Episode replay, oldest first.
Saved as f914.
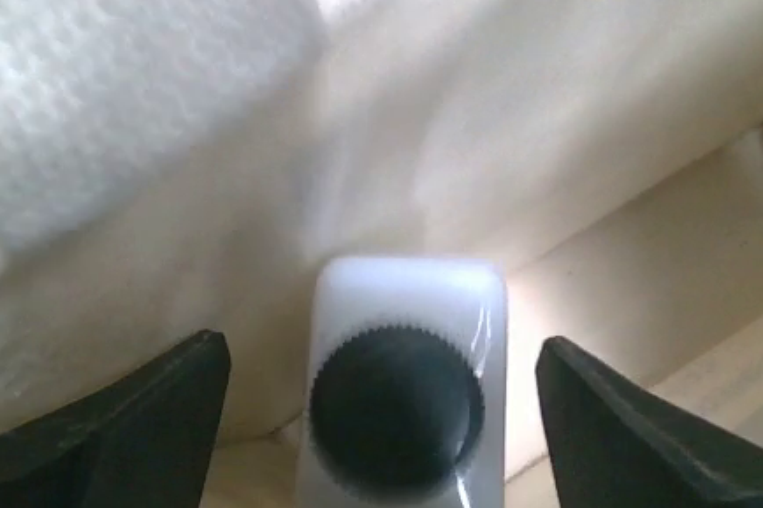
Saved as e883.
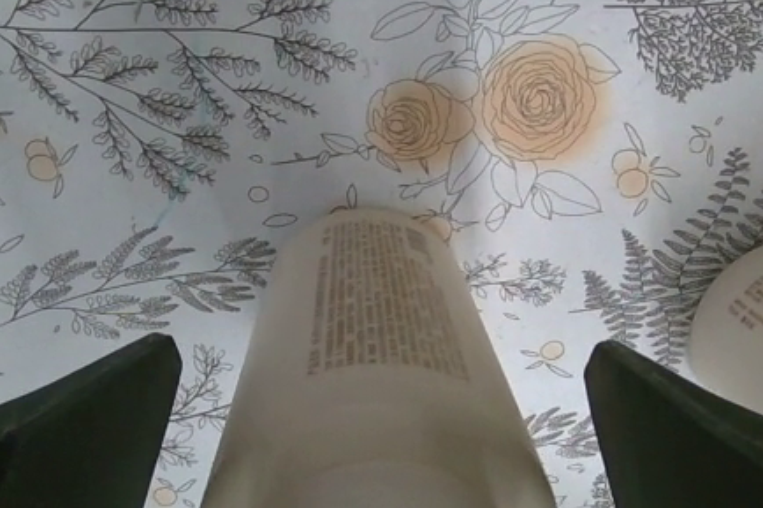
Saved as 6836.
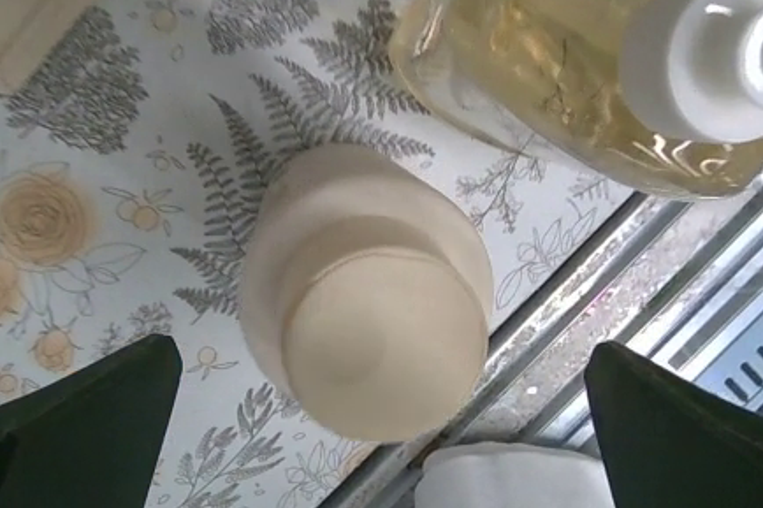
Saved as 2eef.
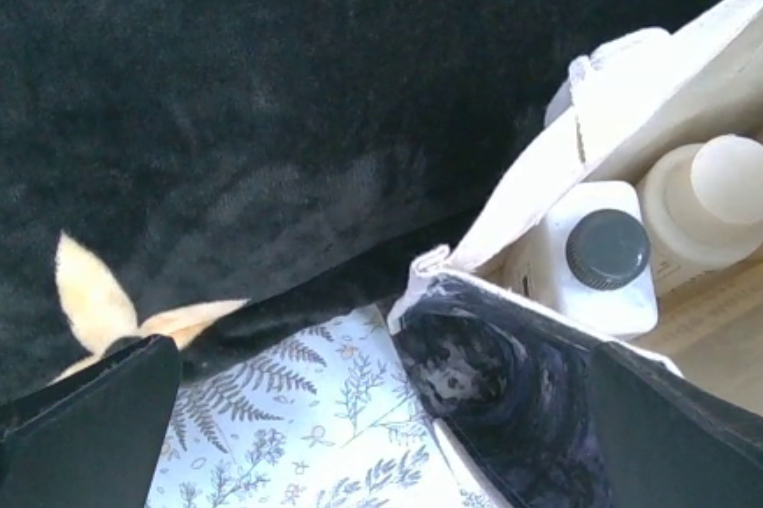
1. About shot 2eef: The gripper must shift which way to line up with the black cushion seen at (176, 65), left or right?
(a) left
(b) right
a
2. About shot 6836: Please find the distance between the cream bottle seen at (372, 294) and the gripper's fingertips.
1.3cm
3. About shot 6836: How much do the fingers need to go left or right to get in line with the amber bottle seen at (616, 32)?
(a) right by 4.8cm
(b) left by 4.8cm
a
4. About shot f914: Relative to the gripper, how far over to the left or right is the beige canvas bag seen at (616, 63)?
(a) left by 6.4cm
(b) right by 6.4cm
b
